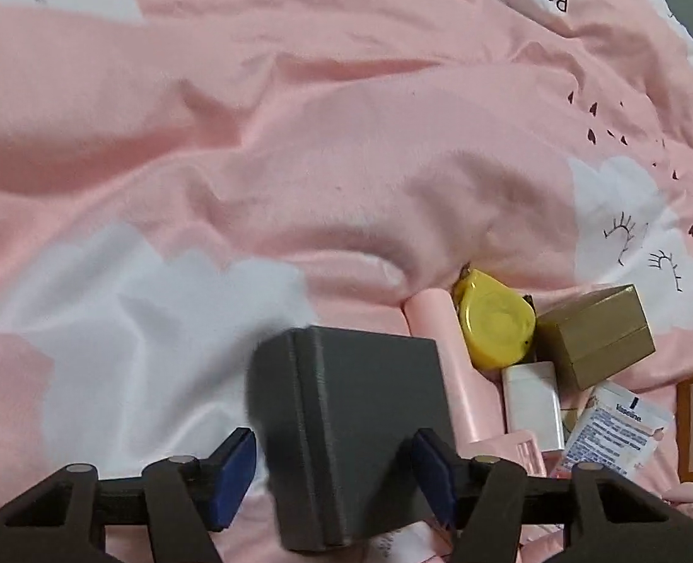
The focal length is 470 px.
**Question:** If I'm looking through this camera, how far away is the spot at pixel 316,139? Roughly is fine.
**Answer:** approximately 23 cm

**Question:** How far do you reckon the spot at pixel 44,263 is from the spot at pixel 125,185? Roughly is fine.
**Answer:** approximately 5 cm

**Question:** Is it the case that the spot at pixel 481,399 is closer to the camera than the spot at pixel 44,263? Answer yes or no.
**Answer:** no

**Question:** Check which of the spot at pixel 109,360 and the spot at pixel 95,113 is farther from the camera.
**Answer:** the spot at pixel 95,113

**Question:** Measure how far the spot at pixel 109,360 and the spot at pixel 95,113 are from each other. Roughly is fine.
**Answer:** approximately 10 cm

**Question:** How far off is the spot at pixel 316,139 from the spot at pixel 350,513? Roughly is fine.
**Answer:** approximately 17 cm

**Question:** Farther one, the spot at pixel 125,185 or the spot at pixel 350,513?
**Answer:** the spot at pixel 125,185

